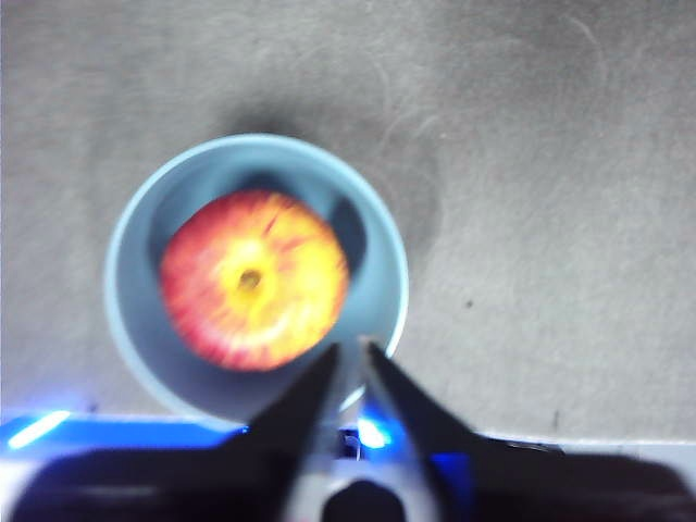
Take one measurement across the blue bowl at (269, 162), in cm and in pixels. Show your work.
Real span ≈ 12.1 cm
Opposite edges: (106, 305), (404, 249)
Span in the image = √((404 - 106)² + (305 - 249)²) = 303 px
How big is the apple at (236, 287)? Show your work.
Real span ≈ 7.1 cm
Opposite edges: (172, 320), (336, 238)
Span in the image = √((336 - 172)² + (320 - 238)²) = 183 px
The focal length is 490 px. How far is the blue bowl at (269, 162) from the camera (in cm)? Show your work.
Distance from the camera = focal length × real span / span in the image = 490 × 12.1 / 303 = 19.6 cm
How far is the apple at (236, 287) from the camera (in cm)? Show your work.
Distance from the camera = focal length × real span / span in the image = 490 × 7.1 / 183 = 19.0 cm
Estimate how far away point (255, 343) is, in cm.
18.9
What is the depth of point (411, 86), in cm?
23.7
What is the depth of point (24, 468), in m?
0.262
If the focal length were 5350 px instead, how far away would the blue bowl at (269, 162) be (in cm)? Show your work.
Distance from the camera = focal length × real span / span in the image = 5350 × 12.1 / 303 = 213.6 cm
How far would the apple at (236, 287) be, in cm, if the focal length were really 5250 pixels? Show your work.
Distance from the camera = focal length × real span / span in the image = 5250 × 7.1 / 183 = 203.7 cm
